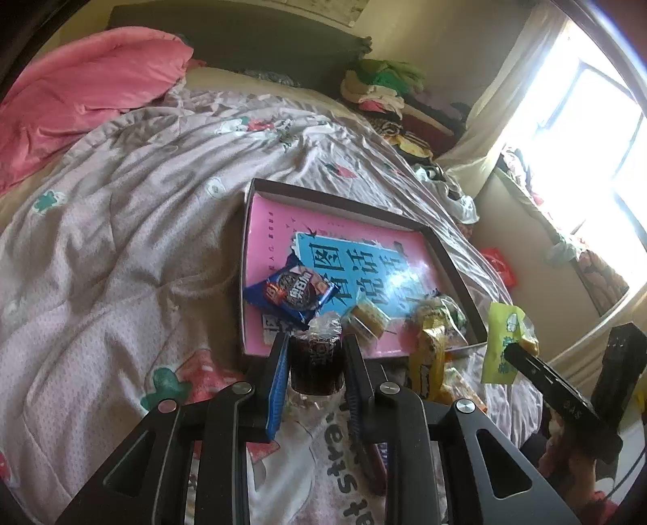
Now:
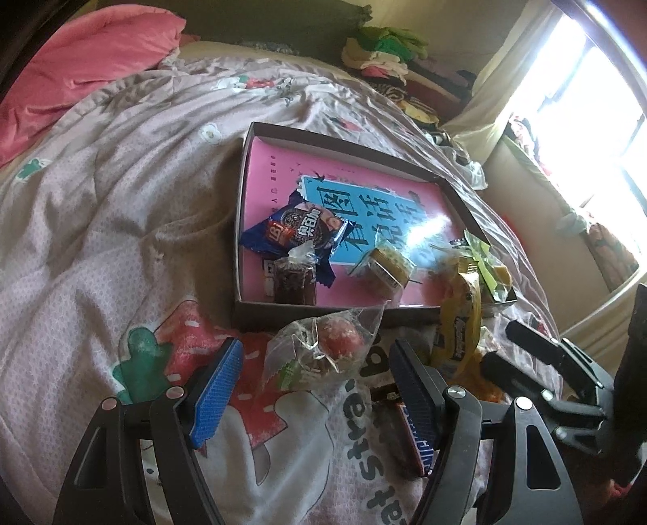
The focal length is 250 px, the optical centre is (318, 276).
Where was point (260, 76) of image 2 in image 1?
[261, 117]
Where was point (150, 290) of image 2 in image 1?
[169, 337]
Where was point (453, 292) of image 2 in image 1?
[419, 344]
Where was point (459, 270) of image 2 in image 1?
[424, 327]
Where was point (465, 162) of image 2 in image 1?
[457, 197]
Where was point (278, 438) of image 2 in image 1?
[272, 456]
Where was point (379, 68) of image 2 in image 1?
[376, 102]
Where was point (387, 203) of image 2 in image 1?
[372, 256]
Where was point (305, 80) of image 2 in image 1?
[303, 121]
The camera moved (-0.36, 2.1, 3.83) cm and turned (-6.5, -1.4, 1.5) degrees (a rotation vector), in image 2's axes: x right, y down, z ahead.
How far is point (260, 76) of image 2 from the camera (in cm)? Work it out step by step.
Match in image 1: (261, 117)
Lens distortion: too large to triangulate
Depth by eye ≈ 44.4 cm
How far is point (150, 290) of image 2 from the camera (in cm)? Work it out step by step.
Match in image 1: (169, 337)
Lens distortion: too large to triangulate
Depth by eye ≈ 12.8 cm
